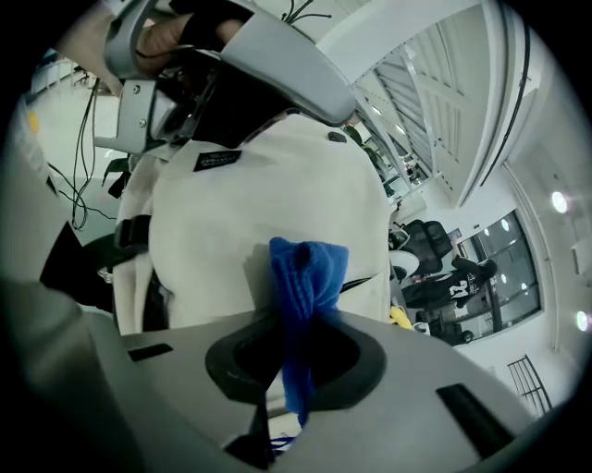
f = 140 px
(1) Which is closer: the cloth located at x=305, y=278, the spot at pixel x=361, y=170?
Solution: the cloth located at x=305, y=278
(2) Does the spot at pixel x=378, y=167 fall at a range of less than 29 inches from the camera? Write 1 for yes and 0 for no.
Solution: 0
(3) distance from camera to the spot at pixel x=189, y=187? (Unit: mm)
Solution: 86 millimeters
